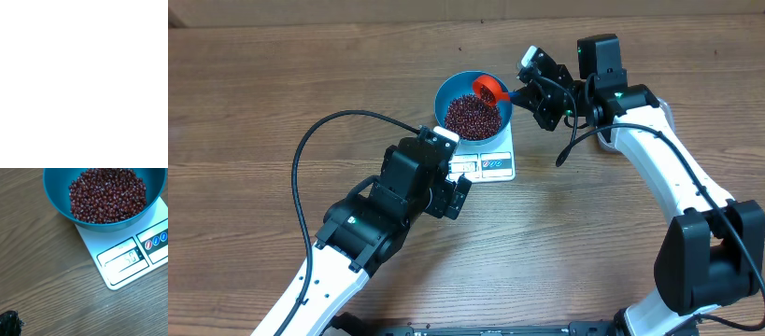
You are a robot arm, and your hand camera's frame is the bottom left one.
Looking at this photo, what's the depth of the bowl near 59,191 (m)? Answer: Around 0.298 m
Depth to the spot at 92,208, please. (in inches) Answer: Around 11.5 in
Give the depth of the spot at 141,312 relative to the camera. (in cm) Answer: Around 28.1 cm
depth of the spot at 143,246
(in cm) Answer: Around 29.4 cm
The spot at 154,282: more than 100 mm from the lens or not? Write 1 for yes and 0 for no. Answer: 1
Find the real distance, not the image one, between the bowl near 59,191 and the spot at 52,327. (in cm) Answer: Around 21.2 cm
